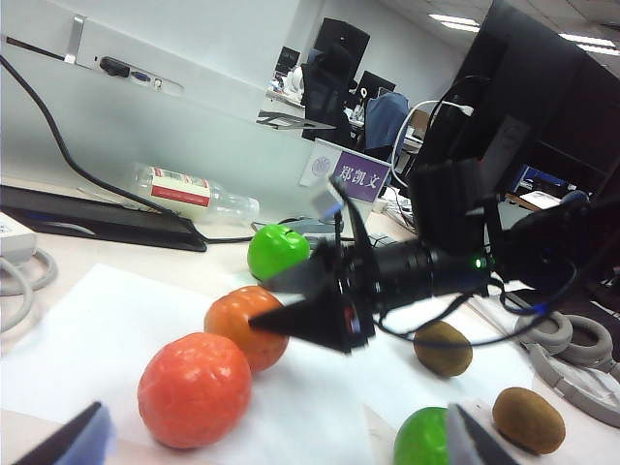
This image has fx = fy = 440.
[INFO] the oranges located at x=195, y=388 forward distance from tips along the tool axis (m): 0.136
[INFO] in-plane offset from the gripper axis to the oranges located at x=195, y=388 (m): left: 0.072 / down: 0.147
